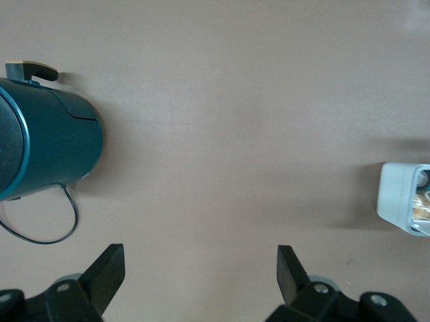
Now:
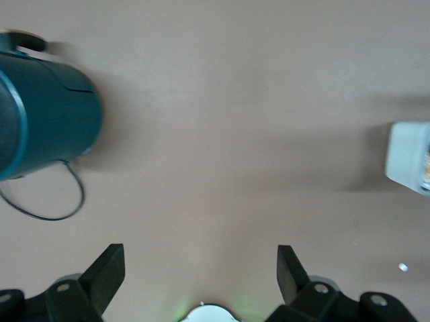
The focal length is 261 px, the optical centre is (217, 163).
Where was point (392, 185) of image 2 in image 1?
[384, 224]
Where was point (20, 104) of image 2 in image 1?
[25, 130]
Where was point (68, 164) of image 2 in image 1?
[65, 187]
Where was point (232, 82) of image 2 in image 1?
[229, 117]
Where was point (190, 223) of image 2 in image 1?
[182, 254]
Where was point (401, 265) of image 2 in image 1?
hidden
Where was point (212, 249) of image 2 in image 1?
[203, 282]
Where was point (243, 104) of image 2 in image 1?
[239, 138]
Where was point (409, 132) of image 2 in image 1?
[398, 173]
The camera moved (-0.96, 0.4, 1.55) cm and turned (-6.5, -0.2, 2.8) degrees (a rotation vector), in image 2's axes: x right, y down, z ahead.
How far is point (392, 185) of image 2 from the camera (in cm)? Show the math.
Same point in image 1: (384, 224)
Lens distortion: small
Without the rotation = (384, 224) rotated by (6.5, 0.2, -2.8) degrees = (384, 186)
Parallax in x = 384 - 392 = -8 px, too small to triangulate
Estimated depth ≈ 64.9 cm
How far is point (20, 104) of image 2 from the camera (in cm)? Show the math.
Same point in image 1: (25, 130)
Lens distortion: small
Without the rotation = (25, 130) rotated by (6.5, 0.2, -2.8) degrees = (21, 109)
Parallax in y = 109 - 104 = 5 px, too small to triangulate
Estimated depth ≈ 38.4 cm
